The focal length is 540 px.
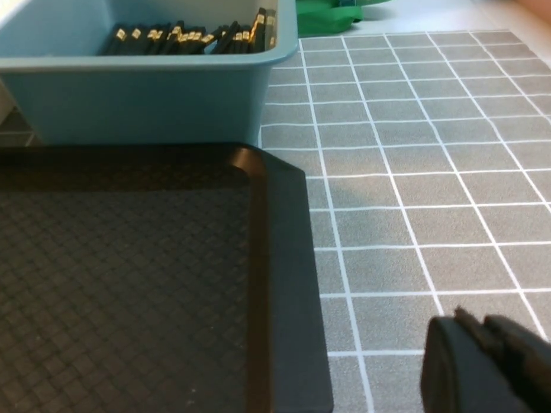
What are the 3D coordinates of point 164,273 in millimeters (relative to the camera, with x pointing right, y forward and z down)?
(-62, 300, 37)

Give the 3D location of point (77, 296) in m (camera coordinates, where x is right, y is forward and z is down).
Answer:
(-0.106, 0.289, 0.048)

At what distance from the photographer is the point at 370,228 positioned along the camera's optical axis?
324mm

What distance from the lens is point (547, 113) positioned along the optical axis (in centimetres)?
41.8

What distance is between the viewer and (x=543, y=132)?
0.399m

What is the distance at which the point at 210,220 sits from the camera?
1.094ft

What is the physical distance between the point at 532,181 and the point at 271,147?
0.585 feet

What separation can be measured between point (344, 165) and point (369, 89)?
0.116 m

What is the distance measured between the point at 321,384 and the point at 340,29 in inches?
16.79

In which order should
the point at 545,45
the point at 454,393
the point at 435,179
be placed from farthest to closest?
the point at 545,45, the point at 435,179, the point at 454,393

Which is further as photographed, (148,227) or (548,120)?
(548,120)

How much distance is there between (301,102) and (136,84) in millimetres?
146

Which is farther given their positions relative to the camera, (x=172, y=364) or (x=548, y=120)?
(x=548, y=120)

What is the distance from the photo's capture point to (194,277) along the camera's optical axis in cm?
29.7

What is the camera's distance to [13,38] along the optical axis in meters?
0.405

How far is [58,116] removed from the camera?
1.261ft

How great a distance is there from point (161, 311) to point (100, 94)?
16.9cm

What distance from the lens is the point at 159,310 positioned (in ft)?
0.915

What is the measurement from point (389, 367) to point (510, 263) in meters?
0.101

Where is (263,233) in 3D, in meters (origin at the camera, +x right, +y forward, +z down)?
(-0.007, 0.291, 0.015)

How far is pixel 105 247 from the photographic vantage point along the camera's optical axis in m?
0.318

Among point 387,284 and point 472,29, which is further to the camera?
point 472,29

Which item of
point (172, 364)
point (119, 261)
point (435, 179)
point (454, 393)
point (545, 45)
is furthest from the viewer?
point (545, 45)
